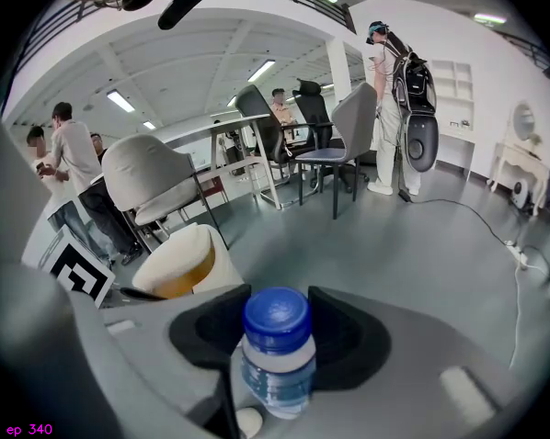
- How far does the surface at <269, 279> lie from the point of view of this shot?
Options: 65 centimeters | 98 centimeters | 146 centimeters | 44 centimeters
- 65 centimeters
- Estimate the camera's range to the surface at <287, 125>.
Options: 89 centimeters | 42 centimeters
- 89 centimeters
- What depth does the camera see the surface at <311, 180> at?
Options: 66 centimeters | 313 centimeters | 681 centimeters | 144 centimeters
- 144 centimeters
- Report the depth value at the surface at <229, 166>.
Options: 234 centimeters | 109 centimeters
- 109 centimeters
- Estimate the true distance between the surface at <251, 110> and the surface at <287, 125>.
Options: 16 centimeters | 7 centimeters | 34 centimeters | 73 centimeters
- 34 centimeters
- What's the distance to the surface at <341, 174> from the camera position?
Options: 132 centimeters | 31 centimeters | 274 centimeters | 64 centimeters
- 132 centimeters
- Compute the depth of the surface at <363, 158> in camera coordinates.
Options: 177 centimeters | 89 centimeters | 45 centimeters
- 177 centimeters
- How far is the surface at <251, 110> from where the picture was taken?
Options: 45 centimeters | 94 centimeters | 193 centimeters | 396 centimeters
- 94 centimeters
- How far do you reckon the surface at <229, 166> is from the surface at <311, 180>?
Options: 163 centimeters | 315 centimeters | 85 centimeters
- 85 centimeters
